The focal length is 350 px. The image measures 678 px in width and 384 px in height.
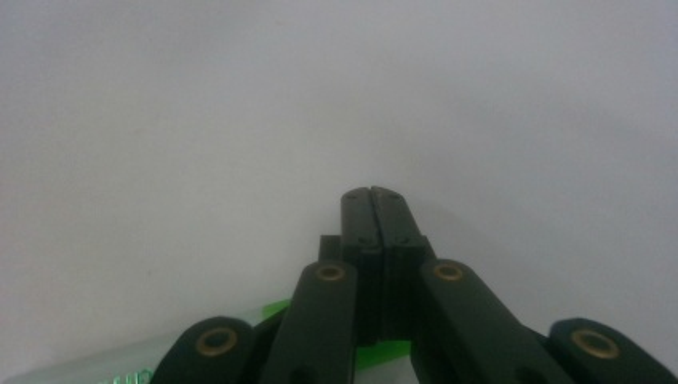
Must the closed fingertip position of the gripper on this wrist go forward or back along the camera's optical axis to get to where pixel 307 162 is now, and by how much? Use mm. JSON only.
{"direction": "forward", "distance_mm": 20}

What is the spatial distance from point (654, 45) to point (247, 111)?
0.170m

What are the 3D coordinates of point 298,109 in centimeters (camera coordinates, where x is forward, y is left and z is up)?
(14.2, 1.6, 3.4)

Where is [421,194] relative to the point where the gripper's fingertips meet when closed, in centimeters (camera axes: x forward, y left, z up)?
(1.2, -2.1, 0.6)

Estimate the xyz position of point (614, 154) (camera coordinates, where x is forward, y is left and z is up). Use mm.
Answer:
(126, -101, 14)

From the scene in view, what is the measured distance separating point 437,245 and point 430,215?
11 mm

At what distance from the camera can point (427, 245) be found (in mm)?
80

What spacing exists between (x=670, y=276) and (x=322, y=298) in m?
0.117

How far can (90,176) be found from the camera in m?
0.137

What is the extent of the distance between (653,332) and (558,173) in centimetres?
5.5

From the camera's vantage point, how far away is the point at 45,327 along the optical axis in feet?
0.380

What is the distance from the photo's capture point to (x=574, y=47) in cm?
14.5

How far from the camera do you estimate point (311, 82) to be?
14.7cm

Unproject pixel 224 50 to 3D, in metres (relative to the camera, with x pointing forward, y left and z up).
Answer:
(0.157, 0.052, 0.064)

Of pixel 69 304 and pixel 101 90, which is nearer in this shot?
pixel 69 304

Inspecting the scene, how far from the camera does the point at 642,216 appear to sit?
0.383 feet

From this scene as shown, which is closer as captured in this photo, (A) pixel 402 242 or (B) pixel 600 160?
(A) pixel 402 242

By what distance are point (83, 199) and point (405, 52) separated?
143mm

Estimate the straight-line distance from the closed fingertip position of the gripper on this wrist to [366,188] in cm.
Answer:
1.6

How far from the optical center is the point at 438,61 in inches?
5.79

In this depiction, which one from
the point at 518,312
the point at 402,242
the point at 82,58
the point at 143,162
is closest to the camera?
the point at 402,242

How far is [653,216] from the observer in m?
0.116

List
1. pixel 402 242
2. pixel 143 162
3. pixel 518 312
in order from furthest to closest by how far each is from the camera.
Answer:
1. pixel 143 162
2. pixel 518 312
3. pixel 402 242

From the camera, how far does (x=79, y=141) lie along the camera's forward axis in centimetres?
14.4

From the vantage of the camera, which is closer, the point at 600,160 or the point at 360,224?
the point at 360,224

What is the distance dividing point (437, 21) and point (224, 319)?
151mm

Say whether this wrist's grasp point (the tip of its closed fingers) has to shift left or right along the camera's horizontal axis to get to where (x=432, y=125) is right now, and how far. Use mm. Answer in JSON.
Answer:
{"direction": "right", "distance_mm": 28}
